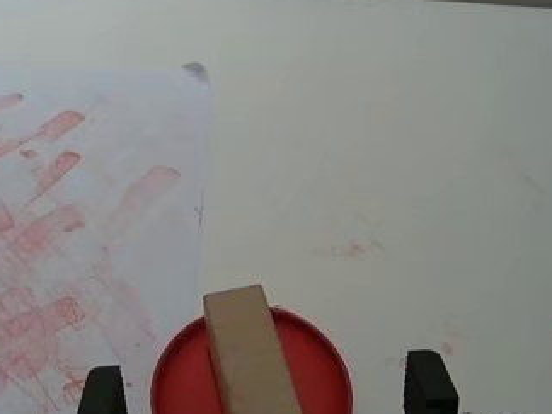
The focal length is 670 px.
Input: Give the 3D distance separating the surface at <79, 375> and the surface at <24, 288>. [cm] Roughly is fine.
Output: 4 centimetres
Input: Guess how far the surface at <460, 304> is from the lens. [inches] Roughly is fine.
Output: 10 inches
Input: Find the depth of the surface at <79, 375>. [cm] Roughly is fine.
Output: 22 centimetres
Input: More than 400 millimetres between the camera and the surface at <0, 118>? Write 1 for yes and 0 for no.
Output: 0
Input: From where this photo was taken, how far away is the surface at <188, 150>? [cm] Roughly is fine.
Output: 30 centimetres
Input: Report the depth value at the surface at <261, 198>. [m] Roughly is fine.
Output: 0.28 metres
